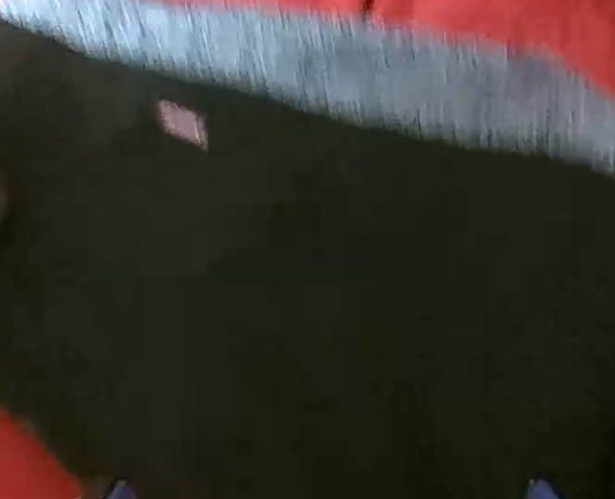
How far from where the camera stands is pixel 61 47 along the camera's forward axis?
9.77 inches

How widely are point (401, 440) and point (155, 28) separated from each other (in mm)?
194

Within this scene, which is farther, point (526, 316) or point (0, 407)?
point (0, 407)

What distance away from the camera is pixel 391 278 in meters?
0.187

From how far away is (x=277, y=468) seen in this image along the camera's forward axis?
0.177 m

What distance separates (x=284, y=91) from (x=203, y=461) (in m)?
0.136

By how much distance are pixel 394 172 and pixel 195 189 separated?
0.250ft

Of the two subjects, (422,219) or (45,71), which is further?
(45,71)

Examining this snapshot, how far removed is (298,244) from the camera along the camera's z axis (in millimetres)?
201

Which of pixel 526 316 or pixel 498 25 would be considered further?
pixel 498 25

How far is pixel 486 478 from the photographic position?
15.5cm

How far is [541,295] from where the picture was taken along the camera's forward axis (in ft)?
0.538

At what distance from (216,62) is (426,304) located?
0.411 ft

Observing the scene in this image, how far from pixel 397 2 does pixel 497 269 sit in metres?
0.142

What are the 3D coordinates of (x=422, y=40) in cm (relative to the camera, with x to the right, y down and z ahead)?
(4.0, -7.5, 19.2)

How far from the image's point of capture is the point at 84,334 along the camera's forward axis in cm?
20.8

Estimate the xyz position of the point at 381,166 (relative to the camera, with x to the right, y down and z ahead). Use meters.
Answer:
(0.025, -0.029, 0.195)

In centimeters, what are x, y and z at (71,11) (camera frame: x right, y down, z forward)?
(-11.3, -11.8, 24.5)

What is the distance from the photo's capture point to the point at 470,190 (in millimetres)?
180

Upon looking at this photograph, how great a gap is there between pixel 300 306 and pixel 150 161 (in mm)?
88

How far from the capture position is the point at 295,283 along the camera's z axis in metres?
0.197
